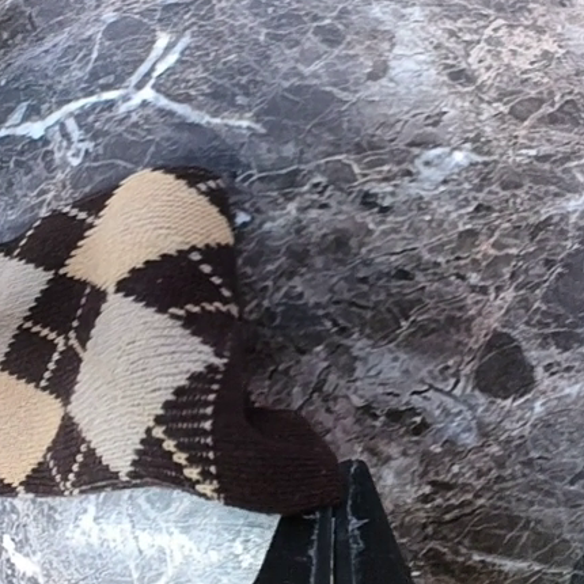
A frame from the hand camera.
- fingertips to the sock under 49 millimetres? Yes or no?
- no
